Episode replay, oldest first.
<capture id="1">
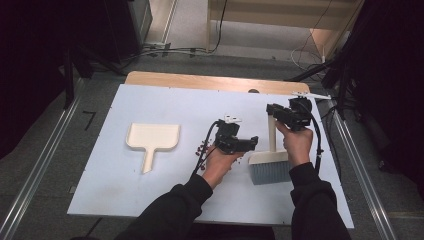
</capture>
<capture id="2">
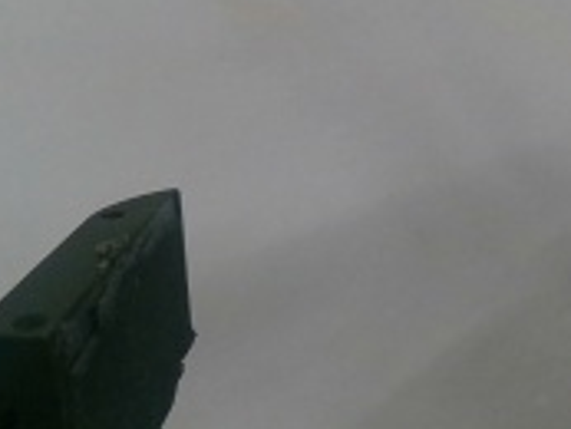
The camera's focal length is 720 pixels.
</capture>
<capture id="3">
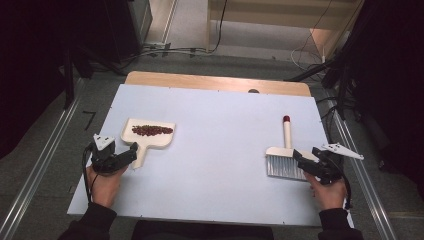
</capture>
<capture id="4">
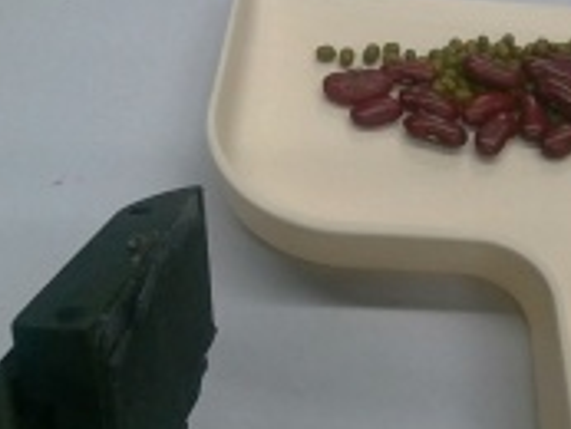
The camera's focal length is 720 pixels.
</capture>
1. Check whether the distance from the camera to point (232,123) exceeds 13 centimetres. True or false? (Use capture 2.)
True
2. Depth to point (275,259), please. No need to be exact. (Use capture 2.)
Approximately 19 centimetres.
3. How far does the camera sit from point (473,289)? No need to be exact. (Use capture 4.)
16 centimetres from the camera.
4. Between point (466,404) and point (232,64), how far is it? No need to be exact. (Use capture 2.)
Roughly 13 centimetres.
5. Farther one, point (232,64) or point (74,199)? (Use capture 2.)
Point (232,64) is the more distant one.
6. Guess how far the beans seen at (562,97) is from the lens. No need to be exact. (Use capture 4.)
I'd say 18 centimetres.
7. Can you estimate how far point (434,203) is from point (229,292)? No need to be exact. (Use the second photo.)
~7 centimetres
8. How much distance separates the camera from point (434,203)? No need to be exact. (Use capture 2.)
Point (434,203) sits about 22 centimetres away.
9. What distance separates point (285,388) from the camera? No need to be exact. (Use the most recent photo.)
Estimated at 15 centimetres.
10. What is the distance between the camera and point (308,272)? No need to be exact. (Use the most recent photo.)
16 centimetres from the camera.
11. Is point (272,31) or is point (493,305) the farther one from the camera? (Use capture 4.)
Point (272,31).
